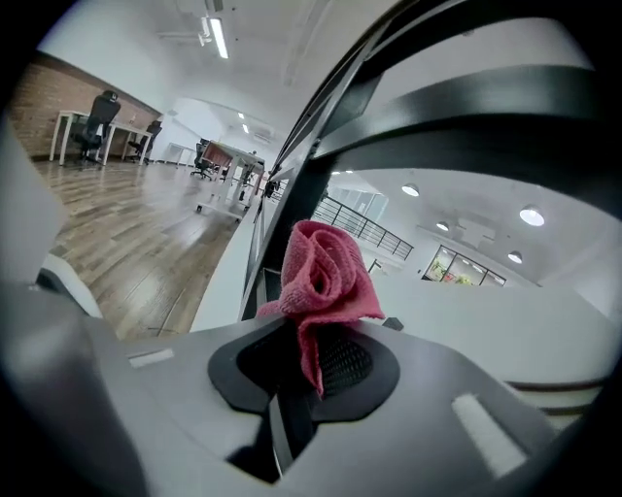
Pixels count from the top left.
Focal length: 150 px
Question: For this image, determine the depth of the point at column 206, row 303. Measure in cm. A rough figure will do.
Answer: 42cm

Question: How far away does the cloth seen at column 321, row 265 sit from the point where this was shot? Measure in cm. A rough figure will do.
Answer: 9cm

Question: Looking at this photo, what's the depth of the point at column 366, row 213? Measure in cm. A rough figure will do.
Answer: 560cm

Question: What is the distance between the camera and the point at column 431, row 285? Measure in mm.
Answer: 979mm

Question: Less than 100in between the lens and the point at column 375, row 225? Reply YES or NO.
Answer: NO

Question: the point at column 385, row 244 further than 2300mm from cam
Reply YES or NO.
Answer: YES

